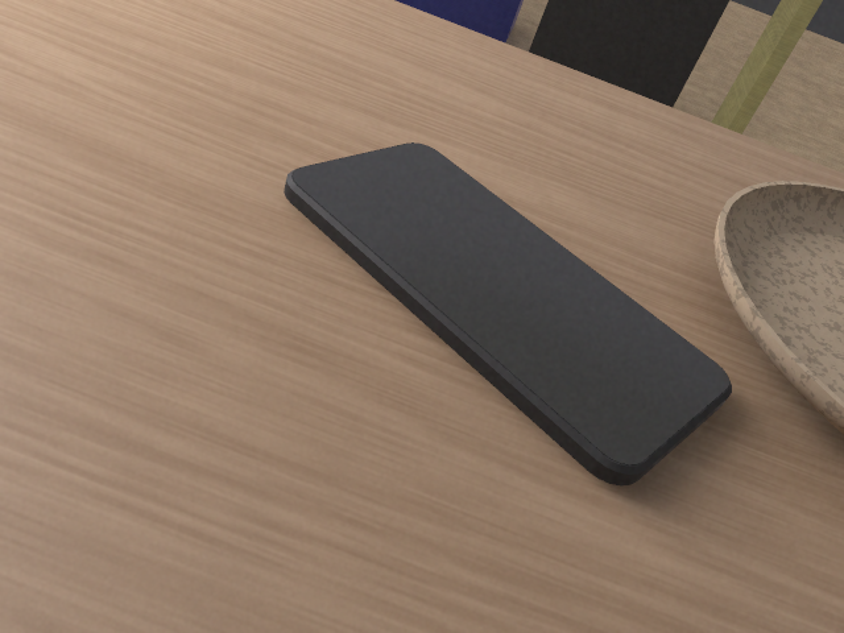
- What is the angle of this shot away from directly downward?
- Approximately 52°
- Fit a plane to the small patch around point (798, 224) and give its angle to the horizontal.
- Approximately 26°
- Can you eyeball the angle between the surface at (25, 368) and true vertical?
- Approximately 90°
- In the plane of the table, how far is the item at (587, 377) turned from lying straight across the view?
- Approximately 45°
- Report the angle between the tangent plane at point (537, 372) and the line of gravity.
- Approximately 90°
